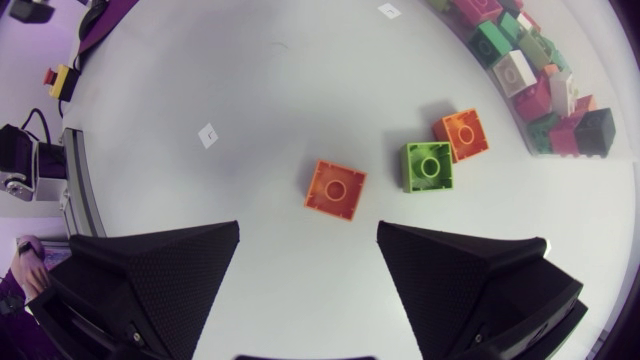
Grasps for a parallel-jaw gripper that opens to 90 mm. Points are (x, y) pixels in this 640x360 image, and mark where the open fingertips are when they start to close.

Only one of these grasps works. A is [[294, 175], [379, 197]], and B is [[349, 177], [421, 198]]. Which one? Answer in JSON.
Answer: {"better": "A", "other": "finger_hits_object"}

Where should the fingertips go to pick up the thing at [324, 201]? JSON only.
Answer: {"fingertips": [[299, 177], [373, 201]]}

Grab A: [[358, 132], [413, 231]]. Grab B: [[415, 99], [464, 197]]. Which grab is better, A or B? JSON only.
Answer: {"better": "B", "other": "slips"}

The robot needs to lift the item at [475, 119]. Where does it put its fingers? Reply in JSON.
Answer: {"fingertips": [[418, 110], [457, 200]]}

